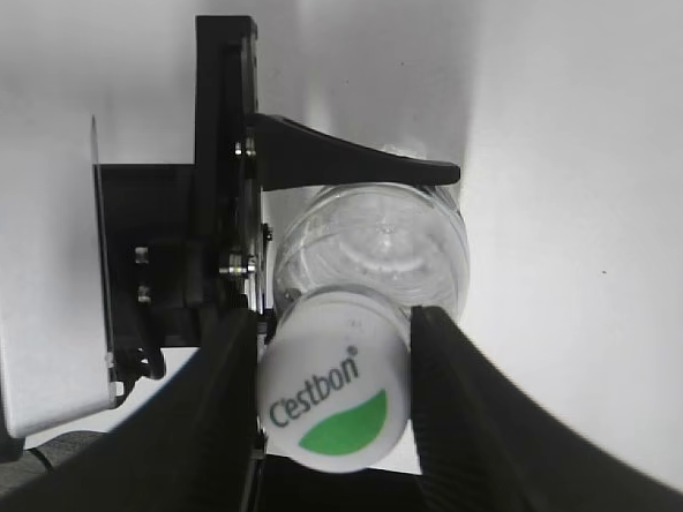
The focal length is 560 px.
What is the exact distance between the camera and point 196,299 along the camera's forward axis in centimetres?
17.7

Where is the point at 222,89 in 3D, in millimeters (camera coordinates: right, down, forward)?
(-40, -56, 188)

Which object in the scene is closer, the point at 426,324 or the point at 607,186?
the point at 426,324

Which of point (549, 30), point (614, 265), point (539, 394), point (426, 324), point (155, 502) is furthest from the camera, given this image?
point (539, 394)

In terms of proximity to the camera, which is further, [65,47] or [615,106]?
[65,47]

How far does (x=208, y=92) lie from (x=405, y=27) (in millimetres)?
103

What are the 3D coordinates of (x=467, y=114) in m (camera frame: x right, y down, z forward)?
(0.057, -0.064, 0.254)

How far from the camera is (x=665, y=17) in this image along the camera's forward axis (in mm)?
224

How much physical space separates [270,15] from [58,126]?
15.8 centimetres

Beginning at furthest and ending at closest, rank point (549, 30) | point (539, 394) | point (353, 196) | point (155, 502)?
point (539, 394)
point (549, 30)
point (353, 196)
point (155, 502)

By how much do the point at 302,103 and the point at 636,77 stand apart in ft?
0.475

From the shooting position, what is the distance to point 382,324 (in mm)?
111

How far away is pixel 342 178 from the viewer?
0.188 m

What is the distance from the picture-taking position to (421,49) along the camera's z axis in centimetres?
24.7

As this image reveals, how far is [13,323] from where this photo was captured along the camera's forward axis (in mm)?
123

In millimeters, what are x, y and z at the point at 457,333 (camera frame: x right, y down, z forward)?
(21, 14, 104)

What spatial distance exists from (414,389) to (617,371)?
0.221m

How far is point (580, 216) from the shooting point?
263mm

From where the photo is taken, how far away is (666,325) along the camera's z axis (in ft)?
0.908

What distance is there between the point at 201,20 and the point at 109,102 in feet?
0.388

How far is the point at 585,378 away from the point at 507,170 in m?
0.120

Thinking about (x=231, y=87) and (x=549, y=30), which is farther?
(x=549, y=30)

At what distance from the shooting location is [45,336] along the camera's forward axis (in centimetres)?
12.5
